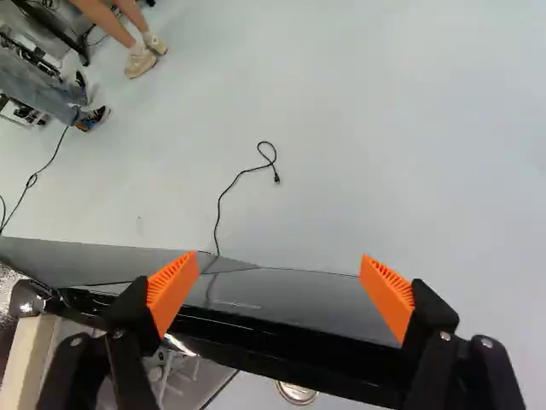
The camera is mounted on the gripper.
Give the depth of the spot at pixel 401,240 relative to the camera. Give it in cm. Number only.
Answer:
89.6
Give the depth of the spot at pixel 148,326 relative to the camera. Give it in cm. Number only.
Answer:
11.3
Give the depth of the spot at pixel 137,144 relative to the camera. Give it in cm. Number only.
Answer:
149.9
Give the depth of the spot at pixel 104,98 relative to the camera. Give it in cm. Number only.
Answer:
176.7
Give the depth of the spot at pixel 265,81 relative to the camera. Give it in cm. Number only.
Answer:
130.6
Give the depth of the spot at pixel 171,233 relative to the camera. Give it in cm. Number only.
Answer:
124.4
